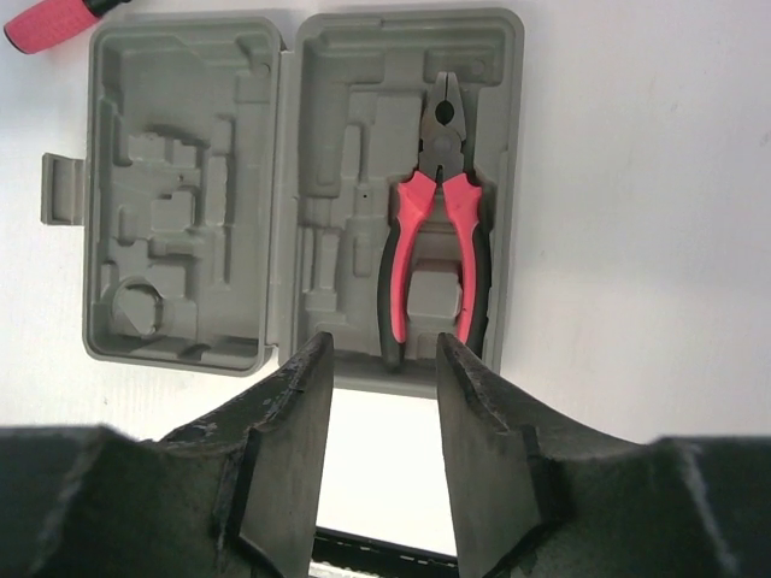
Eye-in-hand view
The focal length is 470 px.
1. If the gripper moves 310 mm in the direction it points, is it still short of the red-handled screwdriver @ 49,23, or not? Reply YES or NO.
NO.
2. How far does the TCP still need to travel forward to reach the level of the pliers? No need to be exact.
141 mm or so.
